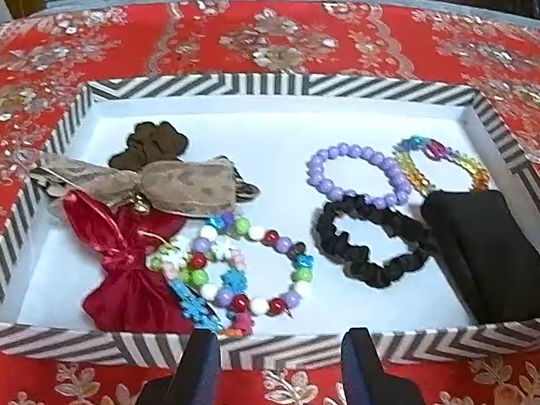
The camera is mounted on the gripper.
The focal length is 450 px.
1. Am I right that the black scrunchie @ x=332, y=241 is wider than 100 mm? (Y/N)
N
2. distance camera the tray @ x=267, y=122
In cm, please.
About 34.8 cm.
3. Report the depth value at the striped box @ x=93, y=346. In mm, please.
The depth is 189 mm.
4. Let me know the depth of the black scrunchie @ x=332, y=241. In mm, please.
It's roughly 257 mm from the lens.
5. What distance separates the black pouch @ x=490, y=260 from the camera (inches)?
It's 9.0 in away.
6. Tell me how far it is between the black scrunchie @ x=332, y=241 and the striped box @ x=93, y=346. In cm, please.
14.3 cm or so.
